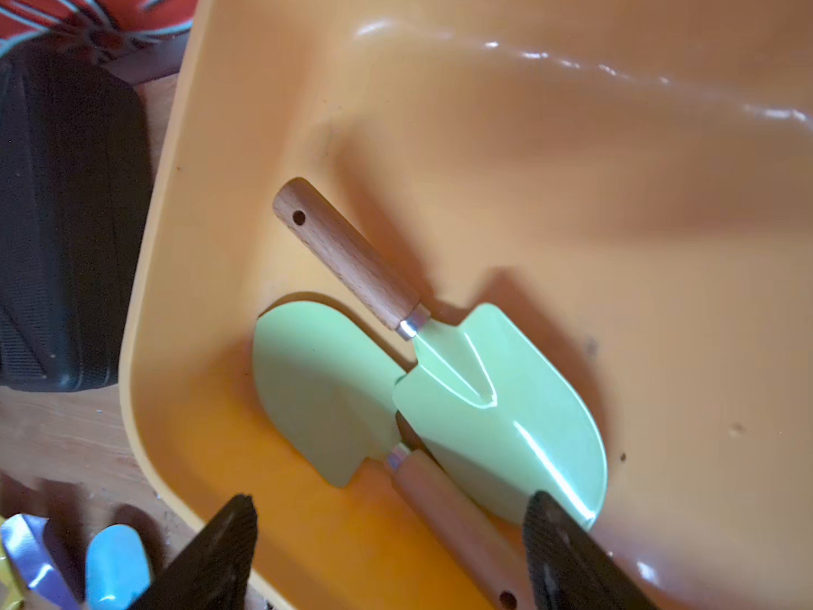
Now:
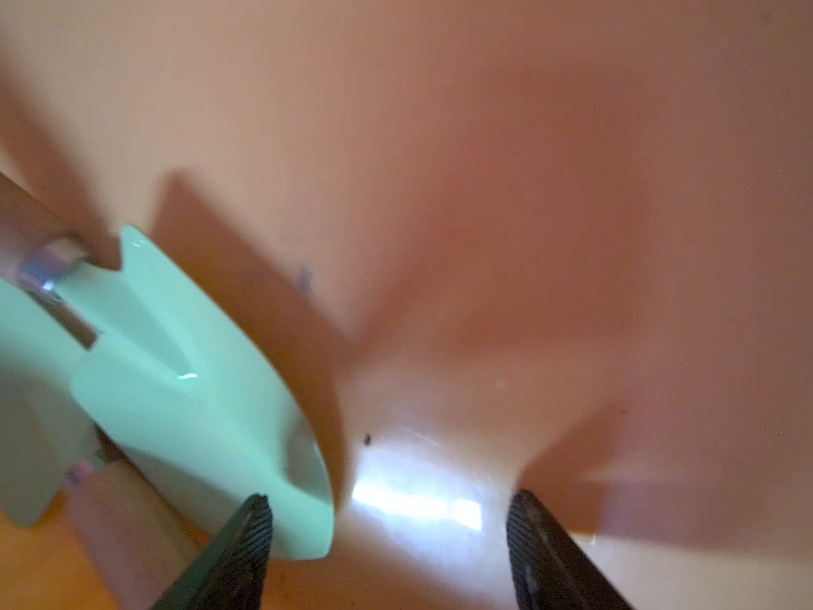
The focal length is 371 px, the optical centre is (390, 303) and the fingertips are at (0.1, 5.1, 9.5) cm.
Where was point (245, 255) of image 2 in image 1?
[548, 327]
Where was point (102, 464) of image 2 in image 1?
[413, 450]
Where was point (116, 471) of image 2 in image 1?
[420, 456]
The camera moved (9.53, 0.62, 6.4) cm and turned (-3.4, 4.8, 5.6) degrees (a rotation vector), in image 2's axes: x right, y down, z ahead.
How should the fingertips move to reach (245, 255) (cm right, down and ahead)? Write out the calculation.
Match in image 1: (548, 327)
Lens distortion: small
Without the rotation = (548, 327) rotated by (3.4, -4.8, -5.6) degrees = (513, 291)
Shift in x = 513 - 245 = 268 px
Pixels from centre = 513 - 390 = 123 px
Depth = (focal length × move right - pixels from centre × move ahead) / shift = (371 × 9.53 - 123 × 6.4) / 268 = (3535.63 - 787.2) / 268 = 2748.43 / 268 = 10.3 cm
Right of the camera = (x - centre x) × depth / focal length = (245 - 390) × 10.3 / 371 = -4.0 cm
Down from the camera = (y - centre y) × depth / focal length = (255 - 303) × 10.3 / 371 = -1.3 cm
Offset = (right, down, depth) - fingertips = (-4.0, -1.3, 10.3) - (0.1, 5.1, 9.5) = (-4.1, -6.4, 0.8) cm
Between the fingers? no
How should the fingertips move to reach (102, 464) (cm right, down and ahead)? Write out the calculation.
Match in image 1: (413, 450)
Lens distortion: small
Without the rotation = (413, 450) rotated by (3.4, -4.8, -5.6) degrees = (395, 423)
Shift in x = 395 - 102 = 293 px
Pixels from centre = 395 - 390 = 5 px
Depth = (focal length × move right - pixels from centre × move ahead) / shift = (371 × 9.53 - 5 × 6.4) / 293 = (3535.63 - 32) / 293 = 3503.63 / 293 = 12.0 cm
Right of the camera ≈ -9.3 cm
Down from the camera ≈ 4.9 cm
Offset = (right, down, depth) - fingertips = (-9.3, 4.9, 12.0) - (0.1, 5.1, 9.5) = (-9.4, -0.2, 2.5) cm
Between the fingers? no
